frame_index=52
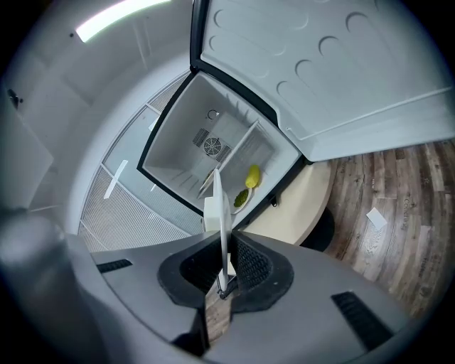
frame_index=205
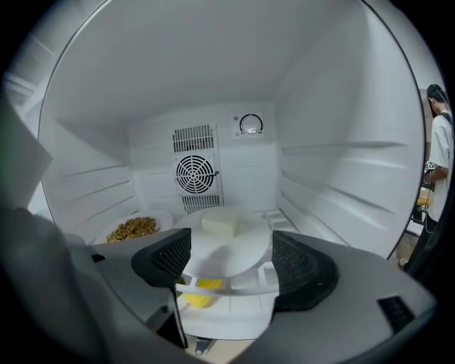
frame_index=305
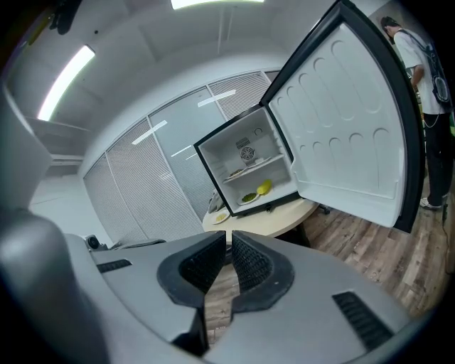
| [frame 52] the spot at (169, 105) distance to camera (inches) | 10.5 |
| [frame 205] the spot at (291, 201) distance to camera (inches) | 6.4 |
